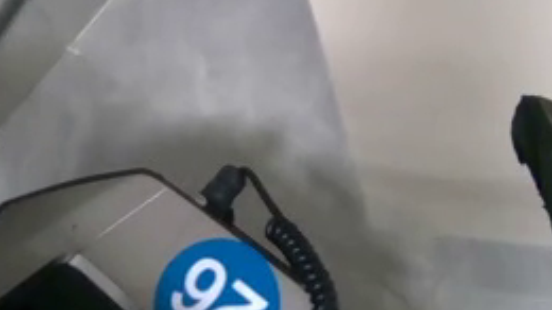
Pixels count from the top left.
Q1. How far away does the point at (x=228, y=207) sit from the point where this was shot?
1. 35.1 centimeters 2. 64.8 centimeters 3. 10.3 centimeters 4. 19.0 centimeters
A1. 2

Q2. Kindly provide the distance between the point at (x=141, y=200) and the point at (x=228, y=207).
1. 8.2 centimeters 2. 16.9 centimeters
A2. 1

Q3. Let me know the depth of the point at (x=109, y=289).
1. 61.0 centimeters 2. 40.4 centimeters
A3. 1

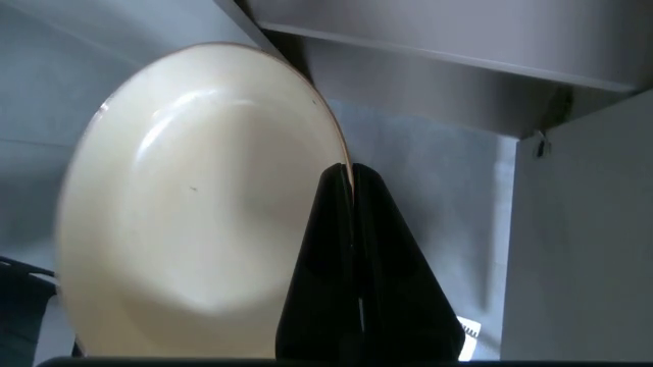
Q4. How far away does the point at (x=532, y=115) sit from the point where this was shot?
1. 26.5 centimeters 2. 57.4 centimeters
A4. 2

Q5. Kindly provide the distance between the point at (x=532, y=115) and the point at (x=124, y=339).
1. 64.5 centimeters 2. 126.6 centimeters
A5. 1

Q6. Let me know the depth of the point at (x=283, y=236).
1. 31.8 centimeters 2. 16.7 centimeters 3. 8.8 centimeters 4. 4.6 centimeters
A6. 2

